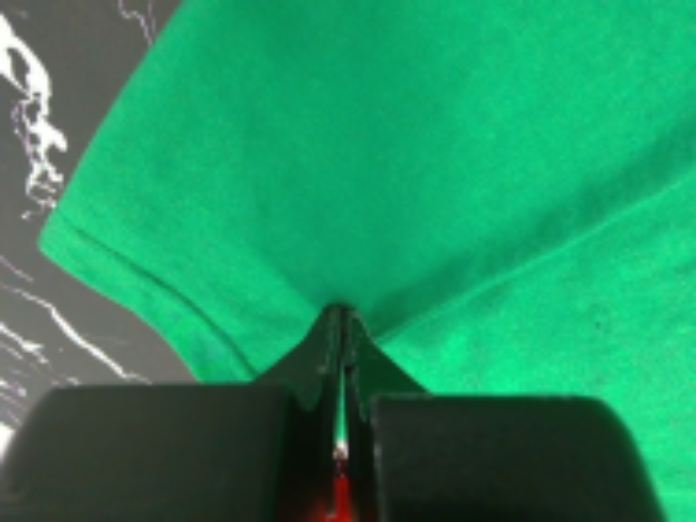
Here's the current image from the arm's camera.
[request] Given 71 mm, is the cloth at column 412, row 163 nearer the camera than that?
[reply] No.
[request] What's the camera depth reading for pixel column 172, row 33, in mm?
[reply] 103 mm.
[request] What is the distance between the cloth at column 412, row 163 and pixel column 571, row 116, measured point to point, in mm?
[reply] 38 mm.
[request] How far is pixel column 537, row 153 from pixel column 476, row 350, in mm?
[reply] 70 mm.
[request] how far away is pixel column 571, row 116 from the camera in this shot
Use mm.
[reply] 96 mm.
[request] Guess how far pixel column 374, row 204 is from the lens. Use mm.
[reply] 119 mm.
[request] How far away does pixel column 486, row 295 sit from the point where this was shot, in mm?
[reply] 129 mm.
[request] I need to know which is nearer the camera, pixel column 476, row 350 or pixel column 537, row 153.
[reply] Pixel column 537, row 153.
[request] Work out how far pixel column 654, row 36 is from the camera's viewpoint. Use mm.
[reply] 84 mm.
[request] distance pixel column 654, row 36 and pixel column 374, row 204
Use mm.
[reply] 70 mm.
